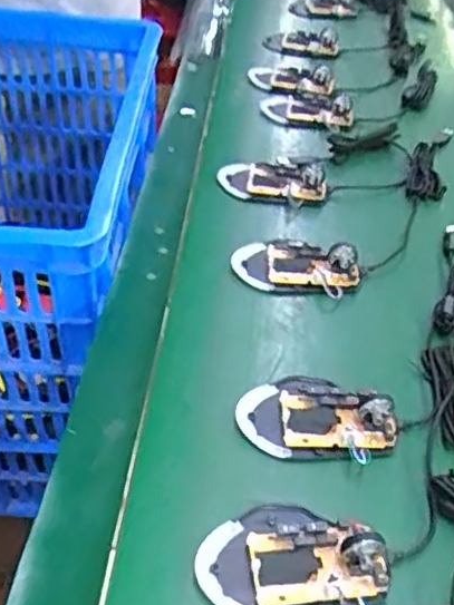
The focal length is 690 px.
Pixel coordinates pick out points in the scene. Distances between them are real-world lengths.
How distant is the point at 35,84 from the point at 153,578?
2.352ft

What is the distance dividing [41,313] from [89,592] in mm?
268

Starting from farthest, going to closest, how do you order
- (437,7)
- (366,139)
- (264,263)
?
(437,7), (366,139), (264,263)

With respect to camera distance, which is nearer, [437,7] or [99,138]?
[99,138]

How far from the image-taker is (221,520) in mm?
422

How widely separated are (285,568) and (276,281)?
0.890ft

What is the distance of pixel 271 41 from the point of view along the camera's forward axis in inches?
39.31

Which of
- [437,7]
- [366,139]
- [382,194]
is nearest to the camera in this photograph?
[382,194]

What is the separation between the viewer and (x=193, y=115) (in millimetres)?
814

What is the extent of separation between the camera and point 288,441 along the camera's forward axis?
462mm

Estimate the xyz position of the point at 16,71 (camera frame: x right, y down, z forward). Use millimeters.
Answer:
(-267, -292, 905)

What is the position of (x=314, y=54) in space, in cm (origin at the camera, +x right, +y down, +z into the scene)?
(11.9, -33.7, 94.9)

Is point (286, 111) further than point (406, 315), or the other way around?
point (286, 111)

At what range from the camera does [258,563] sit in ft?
1.281

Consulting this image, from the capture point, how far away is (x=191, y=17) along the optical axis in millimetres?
1103

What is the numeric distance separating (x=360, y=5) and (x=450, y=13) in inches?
7.14

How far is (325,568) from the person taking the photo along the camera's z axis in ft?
1.275

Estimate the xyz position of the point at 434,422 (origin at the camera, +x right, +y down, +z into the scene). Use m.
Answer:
(0.149, 0.086, 0.482)

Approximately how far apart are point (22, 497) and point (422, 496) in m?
0.501

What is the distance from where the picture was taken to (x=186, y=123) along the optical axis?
0.812 metres

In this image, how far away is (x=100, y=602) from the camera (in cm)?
37.6

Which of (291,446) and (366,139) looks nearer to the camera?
(291,446)

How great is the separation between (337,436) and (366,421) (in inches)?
0.94
